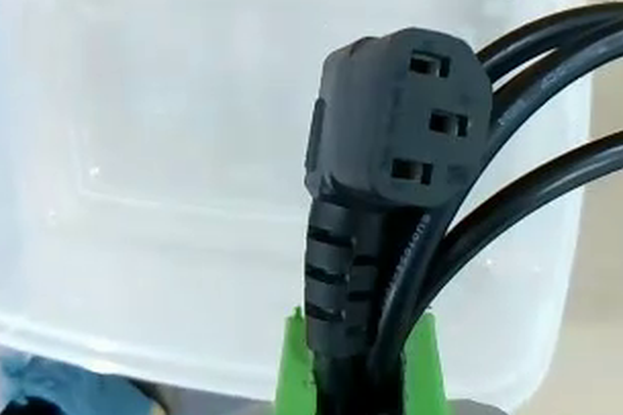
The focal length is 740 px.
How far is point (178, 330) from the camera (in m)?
0.379
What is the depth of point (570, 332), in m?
0.431
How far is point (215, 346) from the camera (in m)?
0.366
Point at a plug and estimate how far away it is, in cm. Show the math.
Pixel: (403, 107)
Opposite edges: (388, 208), (413, 30)
Span in the image = sqrt((413 - 388)^2 + (208 - 30)^2) = 180 px
Physical span: about 2.7 cm
Distance = focal length * physical span / span in the image = 740 * 2.7 / 180 = 11.1 cm
